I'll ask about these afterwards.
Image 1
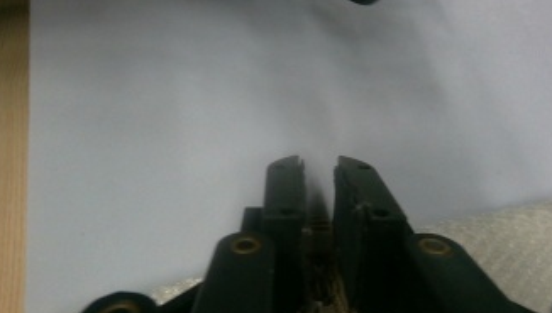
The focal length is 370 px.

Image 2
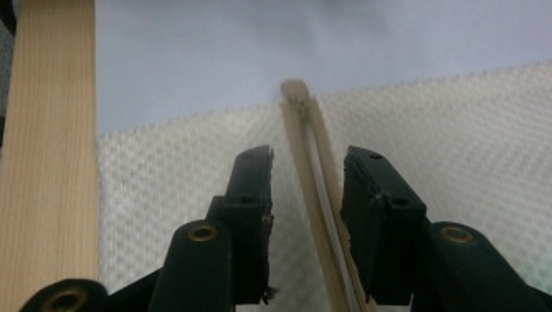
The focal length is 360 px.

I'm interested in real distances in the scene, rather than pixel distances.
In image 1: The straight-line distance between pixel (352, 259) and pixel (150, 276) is 6.9 cm.
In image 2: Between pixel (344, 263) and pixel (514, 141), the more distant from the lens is pixel (514, 141).
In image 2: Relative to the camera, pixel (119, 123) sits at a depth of 15.6 cm.
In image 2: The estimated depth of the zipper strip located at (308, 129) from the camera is 15.1 cm.
